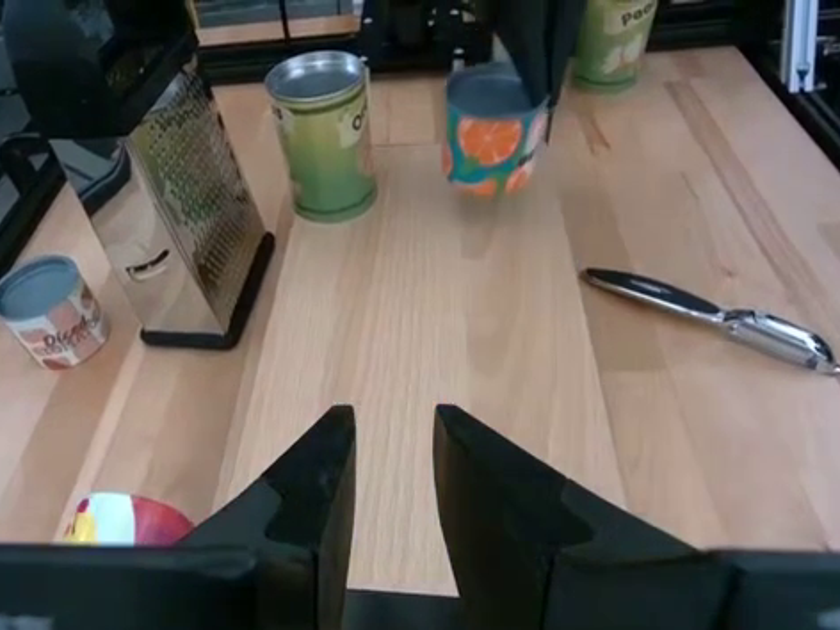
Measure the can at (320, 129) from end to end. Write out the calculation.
True size ≈ 11.8 cm
Edges: (313, 52), (329, 220)
Apparent size = √((329 - 313)² + (220 - 52)²) = 169 px
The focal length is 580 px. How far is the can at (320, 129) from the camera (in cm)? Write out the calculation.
Depth = focal length × true size / apparent size = 580 × 11.8 / 169 = 40.5 cm
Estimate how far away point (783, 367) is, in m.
0.358
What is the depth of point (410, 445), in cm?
30.5
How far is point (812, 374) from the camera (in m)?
0.353
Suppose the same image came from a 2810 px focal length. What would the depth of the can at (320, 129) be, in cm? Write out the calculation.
Depth = focal length × true size / apparent size = 2810 × 11.8 / 169 = 196.2 cm
